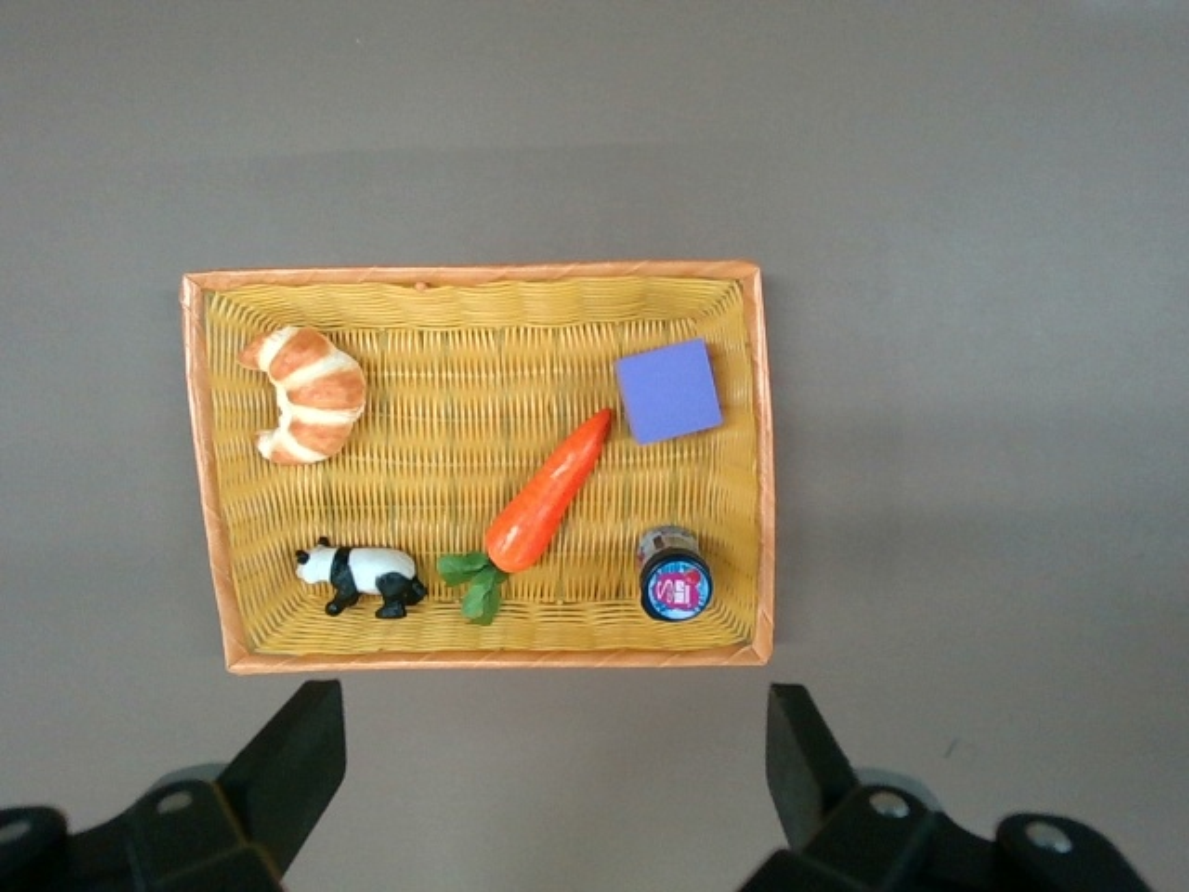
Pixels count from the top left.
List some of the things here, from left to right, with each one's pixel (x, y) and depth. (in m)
- croissant: [320, 389]; 0.498 m
- panda figurine: [389, 573]; 0.533 m
- wicker basket: [474, 374]; 0.549 m
- orange carrot: [522, 532]; 0.523 m
- purple block: [666, 393]; 0.490 m

